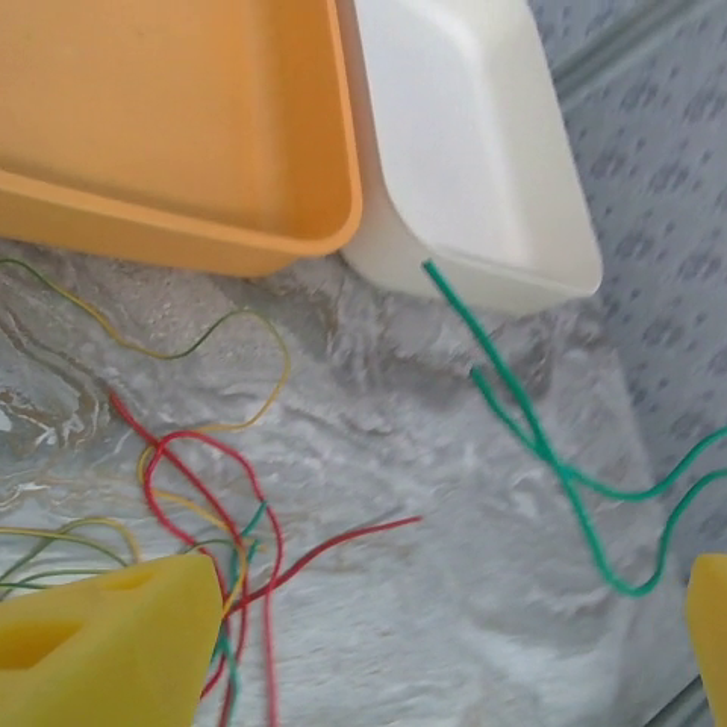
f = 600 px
| the orange tray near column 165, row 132 side relative to gripper (left/right) | left |
| fingertips to the orange tray along approach axis | 304 mm |
